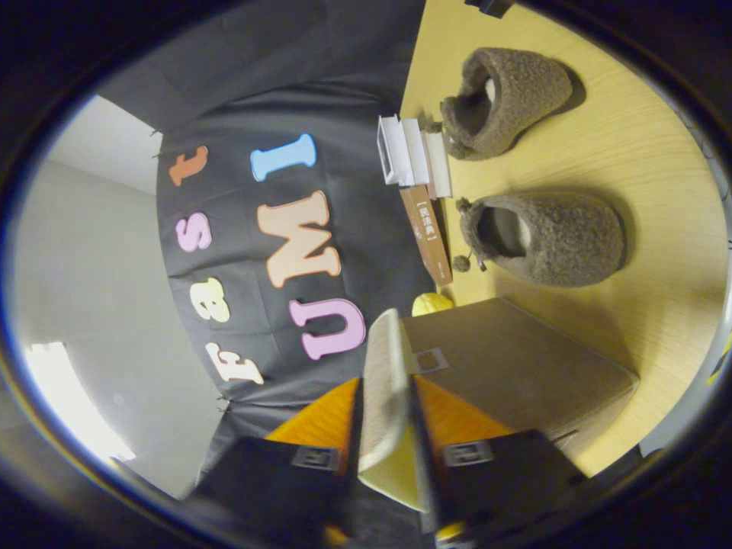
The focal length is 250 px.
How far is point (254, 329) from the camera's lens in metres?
1.022

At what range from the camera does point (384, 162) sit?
62.6 centimetres

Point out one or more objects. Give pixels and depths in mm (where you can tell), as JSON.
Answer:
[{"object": "storage box", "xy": [525, 366], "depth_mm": 162}, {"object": "table", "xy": [656, 320]}]

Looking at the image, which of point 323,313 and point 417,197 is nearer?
point 417,197

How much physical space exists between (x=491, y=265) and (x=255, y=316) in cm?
97.0

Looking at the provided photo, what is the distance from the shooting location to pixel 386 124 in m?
0.472

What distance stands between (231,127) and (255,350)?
1.205 meters

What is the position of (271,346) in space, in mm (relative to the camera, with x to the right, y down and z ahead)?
(-433, 368, 1037)

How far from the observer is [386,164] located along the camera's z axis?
1.873ft

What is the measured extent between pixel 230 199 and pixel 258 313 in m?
0.578

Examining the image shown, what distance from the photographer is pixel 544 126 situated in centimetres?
14.6

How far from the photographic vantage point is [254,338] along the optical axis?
103.1cm

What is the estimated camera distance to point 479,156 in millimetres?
248

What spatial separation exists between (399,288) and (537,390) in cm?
84.4

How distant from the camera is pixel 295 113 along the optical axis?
826mm

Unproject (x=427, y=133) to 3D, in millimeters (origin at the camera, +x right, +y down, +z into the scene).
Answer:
(117, -331, 420)

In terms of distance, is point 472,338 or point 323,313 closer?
point 472,338

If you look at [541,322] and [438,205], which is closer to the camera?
[541,322]
